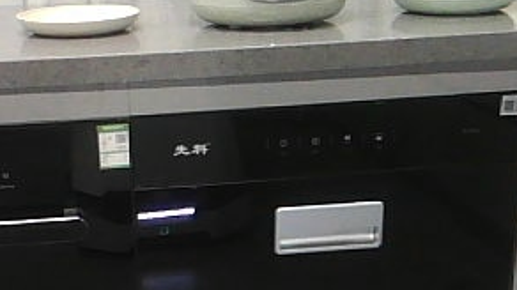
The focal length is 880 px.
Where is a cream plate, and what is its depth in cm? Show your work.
Location: (107, 16)
Edges: (22, 21), (131, 21)
Apparent size = 131 − 22 = 109 px
Actual size ≈ 16.9 cm
Distance from the camera = focal length × actual size ÷ apparent size = 880 × 16.9 ÷ 109 = 136.4 cm
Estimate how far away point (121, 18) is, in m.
1.35
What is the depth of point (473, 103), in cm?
128.6
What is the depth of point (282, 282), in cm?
136.0
